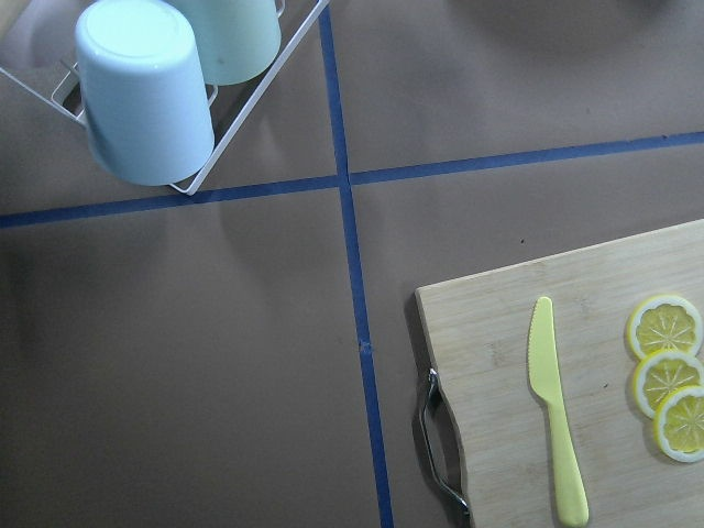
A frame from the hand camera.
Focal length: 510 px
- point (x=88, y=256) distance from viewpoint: 402 mm
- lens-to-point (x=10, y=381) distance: 394 mm
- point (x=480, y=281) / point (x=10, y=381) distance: 371 mm
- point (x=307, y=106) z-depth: 414 mm
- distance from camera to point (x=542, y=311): 393 mm
